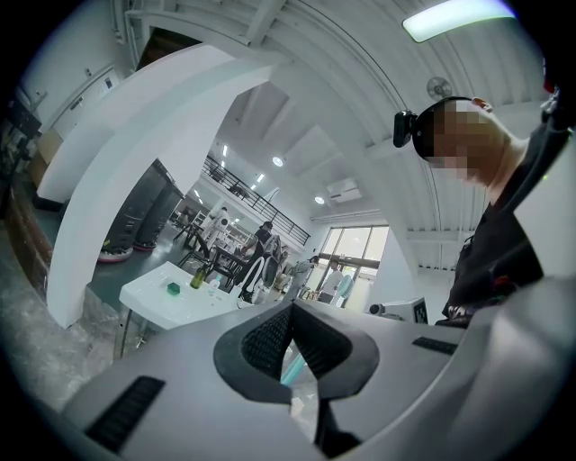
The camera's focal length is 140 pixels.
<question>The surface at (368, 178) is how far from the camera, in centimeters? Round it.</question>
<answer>~179 centimeters</answer>
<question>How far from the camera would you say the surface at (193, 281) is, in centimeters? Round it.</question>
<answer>~64 centimeters</answer>
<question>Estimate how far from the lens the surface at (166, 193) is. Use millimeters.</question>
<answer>~1420 millimeters</answer>
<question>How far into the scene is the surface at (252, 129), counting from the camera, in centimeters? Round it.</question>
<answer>~549 centimeters</answer>
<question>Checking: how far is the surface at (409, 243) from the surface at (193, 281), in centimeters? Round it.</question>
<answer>~369 centimeters</answer>
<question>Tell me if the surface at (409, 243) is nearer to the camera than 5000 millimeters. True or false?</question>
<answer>true</answer>
